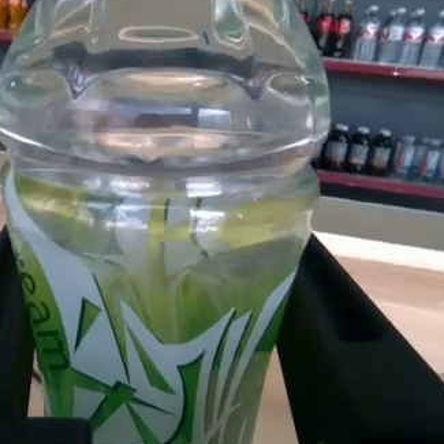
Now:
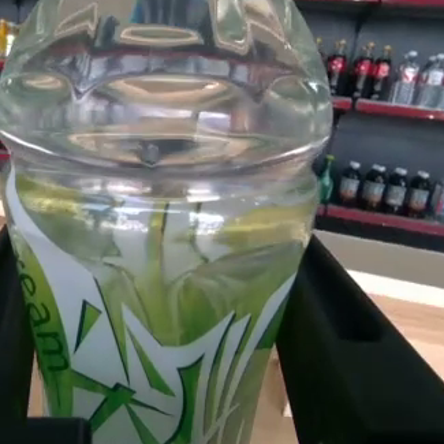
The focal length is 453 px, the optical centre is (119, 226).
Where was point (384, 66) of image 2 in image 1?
[345, 22]
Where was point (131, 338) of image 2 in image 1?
moved
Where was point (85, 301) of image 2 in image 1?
moved
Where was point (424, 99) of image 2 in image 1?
[385, 54]
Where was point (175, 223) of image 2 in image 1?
moved
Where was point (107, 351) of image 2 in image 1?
moved
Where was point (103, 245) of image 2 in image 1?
moved
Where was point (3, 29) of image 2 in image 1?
out of view
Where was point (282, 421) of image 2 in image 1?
hidden
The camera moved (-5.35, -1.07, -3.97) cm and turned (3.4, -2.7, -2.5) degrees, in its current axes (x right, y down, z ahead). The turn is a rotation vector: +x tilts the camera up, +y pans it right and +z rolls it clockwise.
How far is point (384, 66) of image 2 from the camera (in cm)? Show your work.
In image 1: (345, 22)
Lens distortion: small
Corrected for the turn = (345, 22) rotated by (-3.4, 2.7, 2.5) degrees = (375, 59)
Shift in x = 375 - 384 = -9 px, too small to triangulate
Estimated depth: about 161.5 cm
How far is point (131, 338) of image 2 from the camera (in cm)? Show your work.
In image 1: it moved, so can't triangulate
Estimated depth: about 8.3 cm
